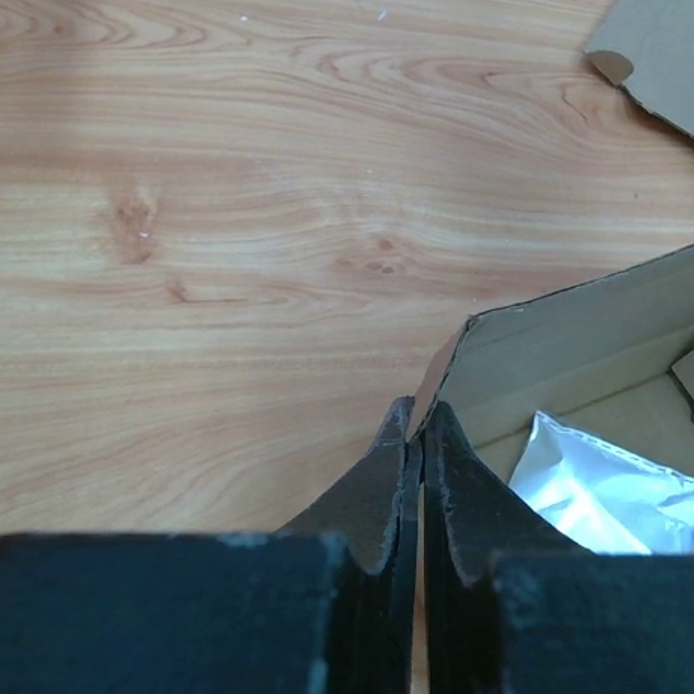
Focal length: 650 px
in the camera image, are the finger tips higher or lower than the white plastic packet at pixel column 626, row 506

Higher

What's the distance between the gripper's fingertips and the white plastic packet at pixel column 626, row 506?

About 10.7 cm

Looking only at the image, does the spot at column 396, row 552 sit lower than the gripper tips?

Yes

